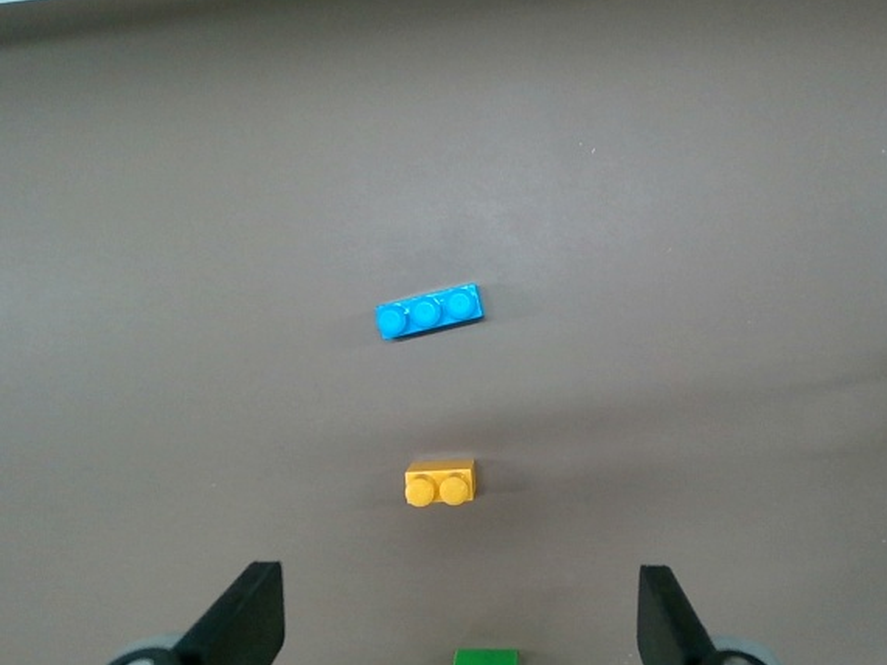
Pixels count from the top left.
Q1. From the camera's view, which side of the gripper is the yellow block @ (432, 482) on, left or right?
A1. left

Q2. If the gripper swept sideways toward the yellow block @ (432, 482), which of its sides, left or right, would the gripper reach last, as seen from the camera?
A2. left

